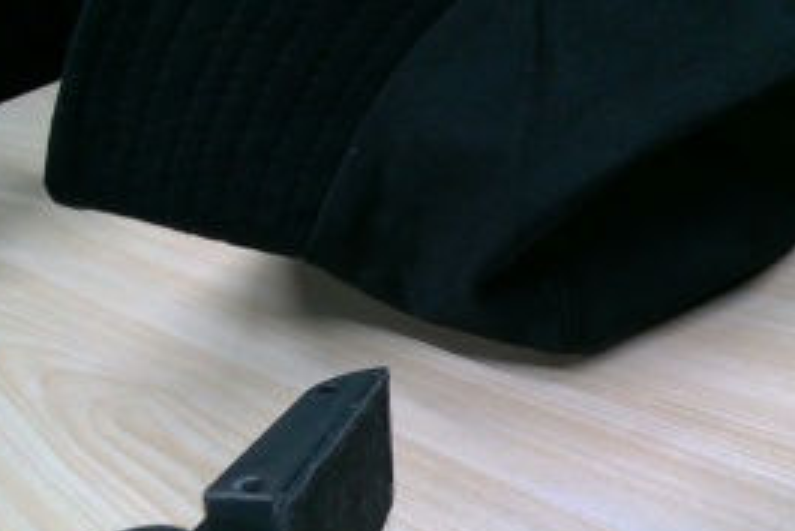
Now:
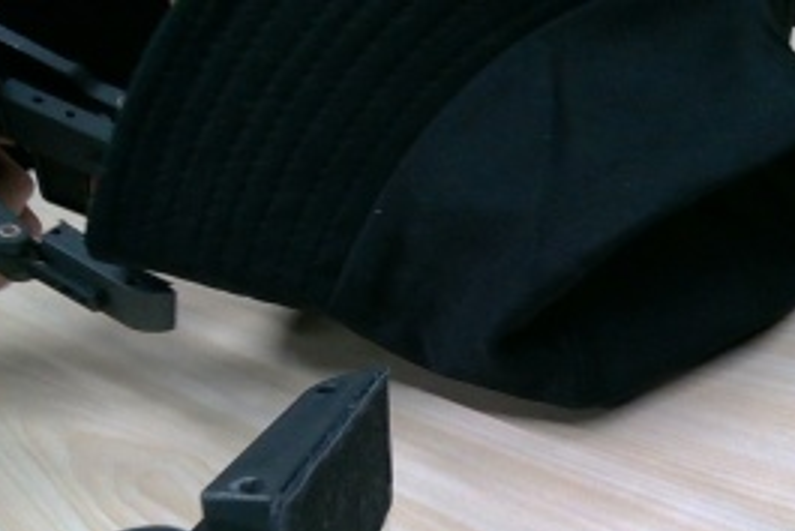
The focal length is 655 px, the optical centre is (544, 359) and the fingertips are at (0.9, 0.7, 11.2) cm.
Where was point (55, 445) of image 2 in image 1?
[27, 380]
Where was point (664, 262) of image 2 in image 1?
[657, 200]
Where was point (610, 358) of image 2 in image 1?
[597, 303]
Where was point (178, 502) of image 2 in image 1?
[157, 436]
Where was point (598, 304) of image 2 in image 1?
[588, 243]
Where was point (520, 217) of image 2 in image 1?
[501, 155]
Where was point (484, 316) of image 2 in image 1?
[465, 259]
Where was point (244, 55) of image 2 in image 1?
out of view
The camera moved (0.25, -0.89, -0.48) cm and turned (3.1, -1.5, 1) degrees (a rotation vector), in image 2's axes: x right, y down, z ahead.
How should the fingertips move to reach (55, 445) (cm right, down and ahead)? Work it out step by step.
Match in image 1: (27, 380)
Lens distortion: small
Corrected for the turn = (27, 380) rotated by (-3.1, 1.5, -1) degrees = (53, 424)
Parallax in y = 424 - 445 = -21 px
Pixels from centre = 424 - 359 = 65 px
Depth = (focal length * move down - pixels from centre * move ahead) / parallax = (655 * (-0.89) - 65 * (-0.48)) / (-21) = (-582.95 - (-31.2)) / (-21) = -551.75 / (-21) = 26.3 cm
Right of the camera ≈ -19.9 cm
Down from the camera ≈ 3.5 cm
From the fingertips = (right, down, depth) - fingertips = (-19.9, 3.5, 26.3) - (0.9, 0.7, 11.2) = (-20.8, 2.8, 15.1) cm
Would the fingertips close on that exact spot? no
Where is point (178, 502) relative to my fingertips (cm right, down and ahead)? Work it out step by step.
Match in image 1: (157, 436)
Lens distortion: small
Corrected for the turn = (157, 436) rotated by (-3.1, 1.5, -1) degrees = (178, 477)
Parallax in y = 477 - 502 = -25 px
Pixels from centre = 477 - 359 = 118 px
Depth = (focal length * move down - pixels from centre * move ahead) / parallax = (655 * (-0.89) - 118 * (-0.48)) / (-25) = (-582.95 - (-56.64)) / (-25) = -526.31 / (-25) = 21.1 cm
Right of the camera ≈ -12.0 cm
Down from the camera ≈ 4.6 cm
From the fingertips = (right, down, depth) - fingertips = (-12.0, 4.6, 21.1) - (0.9, 0.7, 11.2) = (-12.9, 3.9, 9.9) cm
Would the fingertips close on that exact spot? no
